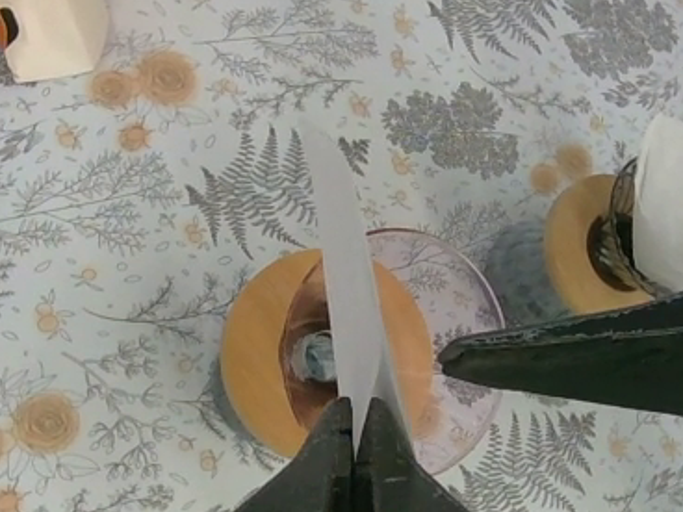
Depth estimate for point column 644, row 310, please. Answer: about 5.2 inches
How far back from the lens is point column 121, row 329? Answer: about 19.6 inches
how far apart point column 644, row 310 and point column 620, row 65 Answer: about 26.4 inches
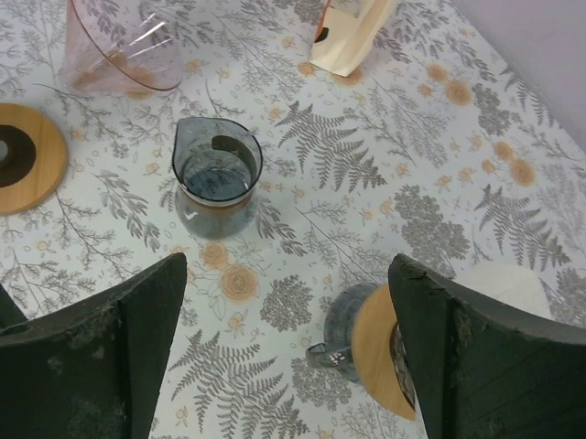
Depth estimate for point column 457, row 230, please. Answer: about 18.3 inches
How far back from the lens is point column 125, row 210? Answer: about 15.2 inches
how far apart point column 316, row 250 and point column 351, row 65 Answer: about 9.6 inches
